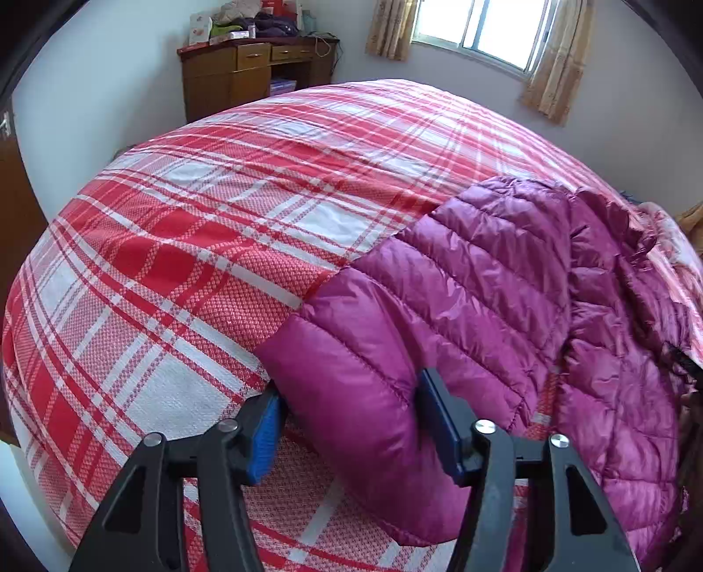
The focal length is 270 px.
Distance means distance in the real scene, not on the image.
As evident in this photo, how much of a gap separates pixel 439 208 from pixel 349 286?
0.122 metres

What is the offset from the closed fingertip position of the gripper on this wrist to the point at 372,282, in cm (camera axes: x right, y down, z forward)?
(1.0, -4.5, 1.2)

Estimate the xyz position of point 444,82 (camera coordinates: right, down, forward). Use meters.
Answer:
(0.693, -1.674, 1.475)

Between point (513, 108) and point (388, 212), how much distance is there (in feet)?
6.976

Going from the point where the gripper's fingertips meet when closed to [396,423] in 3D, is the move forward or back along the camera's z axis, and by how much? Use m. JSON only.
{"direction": "back", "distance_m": 0.037}

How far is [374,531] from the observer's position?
3.55 inches

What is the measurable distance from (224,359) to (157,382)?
4.0cm

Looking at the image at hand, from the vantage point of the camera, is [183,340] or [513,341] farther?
[513,341]

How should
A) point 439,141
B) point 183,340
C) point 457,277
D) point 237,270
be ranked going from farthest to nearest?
point 439,141
point 457,277
point 237,270
point 183,340

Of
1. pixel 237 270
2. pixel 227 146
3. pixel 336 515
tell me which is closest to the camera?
pixel 336 515

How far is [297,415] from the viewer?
9.8 centimetres

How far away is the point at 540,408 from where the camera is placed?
137mm

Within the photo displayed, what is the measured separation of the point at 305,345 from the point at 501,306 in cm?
13.1

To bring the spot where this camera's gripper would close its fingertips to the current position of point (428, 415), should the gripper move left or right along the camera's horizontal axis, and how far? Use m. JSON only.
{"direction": "right", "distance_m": 0.029}

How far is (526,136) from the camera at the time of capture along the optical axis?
702 mm

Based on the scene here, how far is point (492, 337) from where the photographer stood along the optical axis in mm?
149

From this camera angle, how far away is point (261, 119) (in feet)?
1.045

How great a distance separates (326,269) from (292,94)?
0.557 meters

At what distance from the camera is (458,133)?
1.454 feet

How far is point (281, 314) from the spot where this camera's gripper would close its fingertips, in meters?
0.048

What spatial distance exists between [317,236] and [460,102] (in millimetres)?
1071

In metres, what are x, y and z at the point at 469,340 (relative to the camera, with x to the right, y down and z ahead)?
(0.065, 0.021, 0.141)

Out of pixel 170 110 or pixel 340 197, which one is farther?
pixel 170 110

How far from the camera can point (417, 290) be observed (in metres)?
0.151

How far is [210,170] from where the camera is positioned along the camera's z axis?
0.215 metres

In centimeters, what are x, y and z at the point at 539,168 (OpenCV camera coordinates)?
(40.7, -29.4, 43.7)

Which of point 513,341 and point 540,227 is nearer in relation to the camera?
point 513,341
